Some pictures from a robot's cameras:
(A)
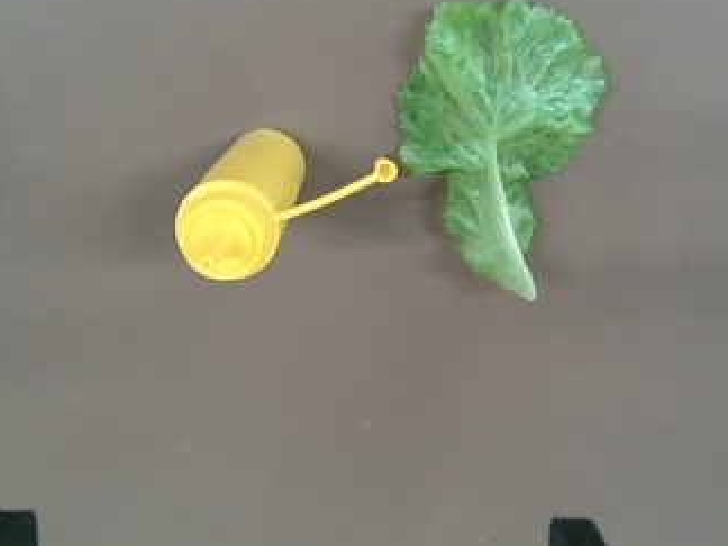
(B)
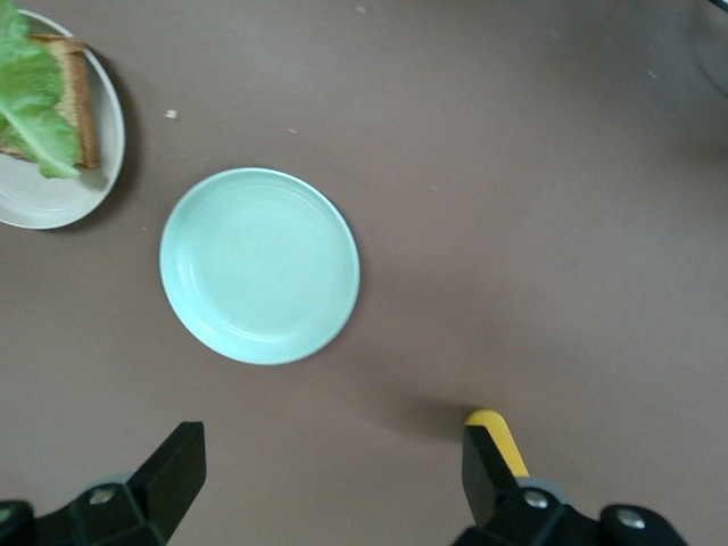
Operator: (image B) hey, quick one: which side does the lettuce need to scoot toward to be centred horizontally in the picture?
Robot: right
